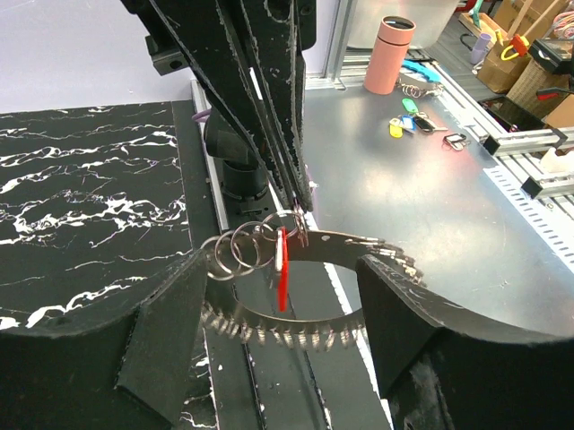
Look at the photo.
Q: the pink tumbler broader than 3 centimetres
Answer yes or no.
A: yes
Q: depth from camera for the pink tumbler
Answer in a sentence.
A: The depth of the pink tumbler is 63.4 centimetres.
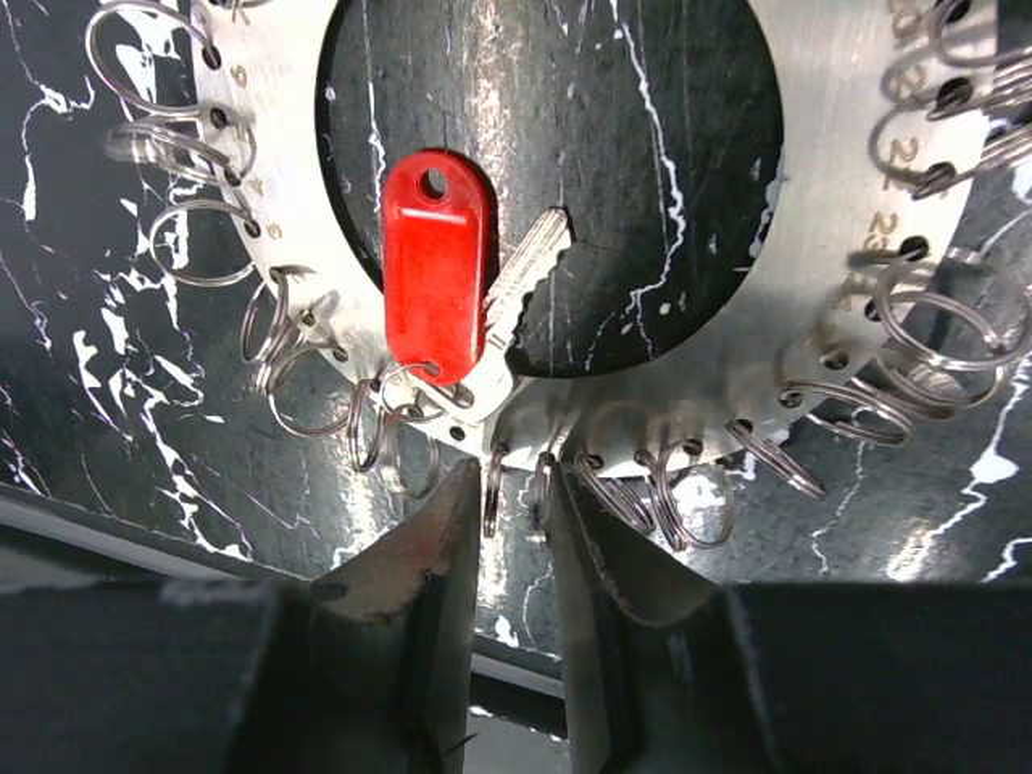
Q: depth from camera for the small red key tag
Answer in a sentence.
A: The depth of the small red key tag is 12.1 centimetres.
